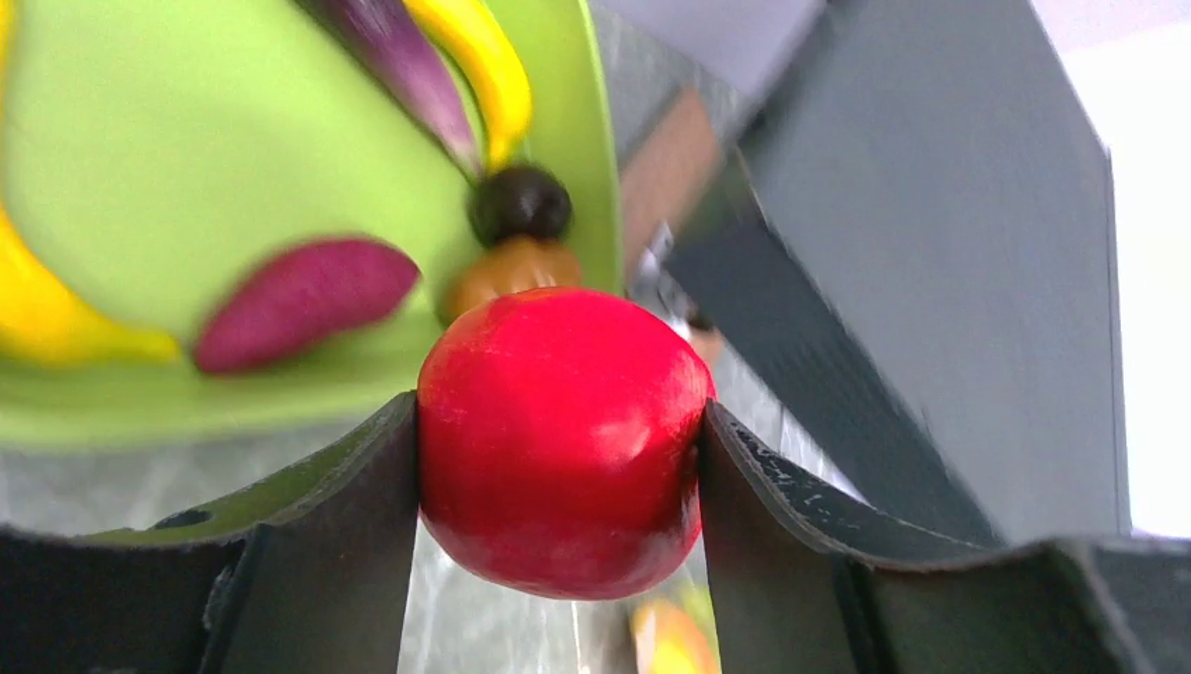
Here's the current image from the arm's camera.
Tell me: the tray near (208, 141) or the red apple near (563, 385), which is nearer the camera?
red apple
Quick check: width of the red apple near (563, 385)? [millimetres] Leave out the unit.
57
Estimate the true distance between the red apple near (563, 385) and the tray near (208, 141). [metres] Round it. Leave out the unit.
0.27
